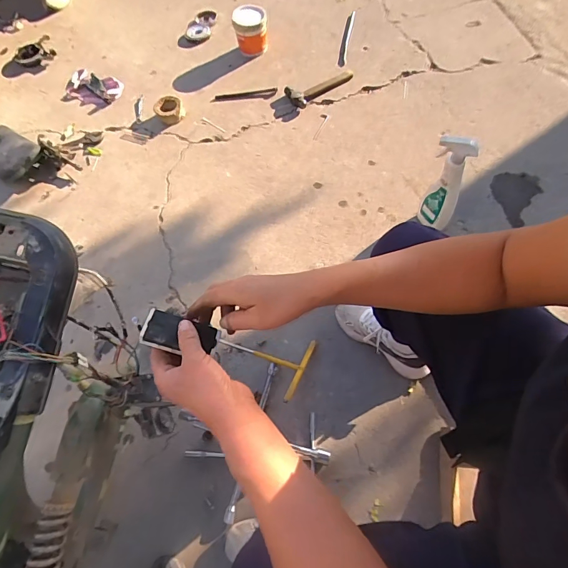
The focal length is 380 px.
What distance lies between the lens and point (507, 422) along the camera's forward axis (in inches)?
17.86

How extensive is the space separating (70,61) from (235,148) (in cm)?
82.5

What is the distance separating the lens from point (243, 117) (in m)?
1.302

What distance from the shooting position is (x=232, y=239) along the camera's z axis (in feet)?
3.636

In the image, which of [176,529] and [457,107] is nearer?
[176,529]

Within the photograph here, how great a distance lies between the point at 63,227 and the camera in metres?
1.191

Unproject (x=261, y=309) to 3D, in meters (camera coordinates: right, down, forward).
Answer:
(-0.024, 0.028, 0.409)

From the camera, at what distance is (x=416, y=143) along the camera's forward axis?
1.165 metres

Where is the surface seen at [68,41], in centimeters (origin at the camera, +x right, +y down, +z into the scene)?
(-85.0, -95.5, 151.3)

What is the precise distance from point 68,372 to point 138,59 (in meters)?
1.433

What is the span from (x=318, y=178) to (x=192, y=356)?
91.0 cm

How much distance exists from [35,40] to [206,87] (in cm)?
76.4

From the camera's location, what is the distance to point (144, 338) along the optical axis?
1.361 ft

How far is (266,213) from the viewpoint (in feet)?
3.758

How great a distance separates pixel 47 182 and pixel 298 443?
1137mm

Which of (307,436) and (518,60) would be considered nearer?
(307,436)

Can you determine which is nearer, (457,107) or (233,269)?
(233,269)

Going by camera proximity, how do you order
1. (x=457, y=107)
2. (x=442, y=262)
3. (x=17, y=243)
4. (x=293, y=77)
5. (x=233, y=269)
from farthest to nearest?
(x=293, y=77)
(x=457, y=107)
(x=233, y=269)
(x=17, y=243)
(x=442, y=262)

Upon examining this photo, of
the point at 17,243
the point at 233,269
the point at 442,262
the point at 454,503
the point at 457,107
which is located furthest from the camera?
the point at 457,107

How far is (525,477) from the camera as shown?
292 millimetres

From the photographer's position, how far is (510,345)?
0.472m

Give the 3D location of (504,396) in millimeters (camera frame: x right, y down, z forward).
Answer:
(267, 137, 465)

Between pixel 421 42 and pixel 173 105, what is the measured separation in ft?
2.970
